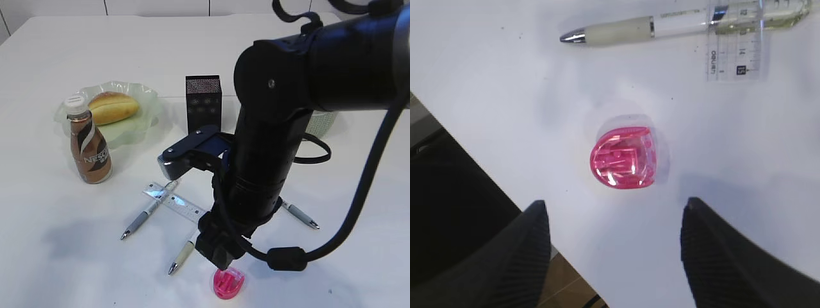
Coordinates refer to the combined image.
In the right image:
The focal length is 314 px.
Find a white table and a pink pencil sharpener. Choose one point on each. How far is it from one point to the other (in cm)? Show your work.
White table: at (507, 83), depth ≈ 20.6 cm
Pink pencil sharpener: at (623, 158), depth ≈ 19.1 cm
Offset in the image plane ≈ 8.9 cm
Depth offset = 20.6 − 19.1 = 1.5 cm
Distance = √(offset in the image plane² + depth offset²) = √(8.9² + 1.5²) = 9.0 cm
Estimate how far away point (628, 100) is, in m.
0.199
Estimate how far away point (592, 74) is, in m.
0.198
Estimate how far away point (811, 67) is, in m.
0.182
